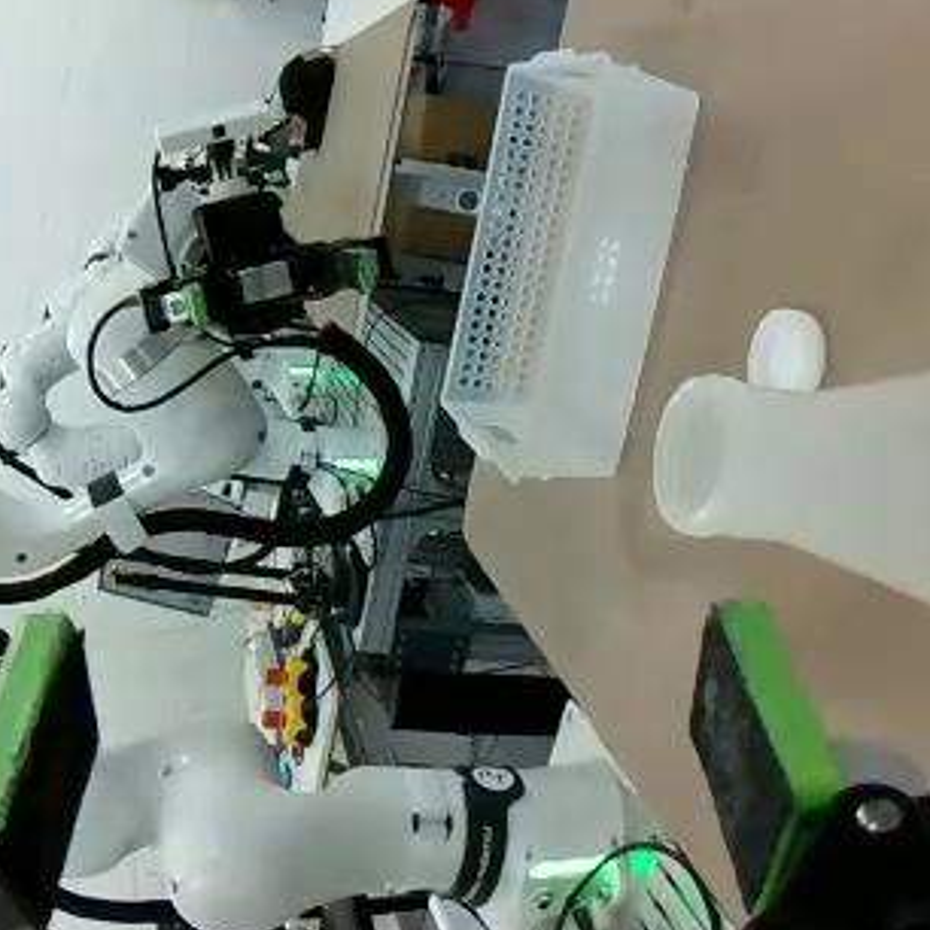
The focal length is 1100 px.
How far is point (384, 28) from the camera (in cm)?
187.2
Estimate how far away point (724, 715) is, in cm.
12.0
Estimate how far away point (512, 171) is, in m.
0.87
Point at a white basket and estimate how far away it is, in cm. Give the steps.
Pixel: (566, 414)
Opposite edges: (522, 475), (609, 58)
Size in pixels = √((609 - 522)² + (475 - 58)²) = 426 px
Physical size ≈ 27.4 cm
Depth = focal length · physical size / size in pixels = 1100 · 27.4 / 426 = 70.8 cm
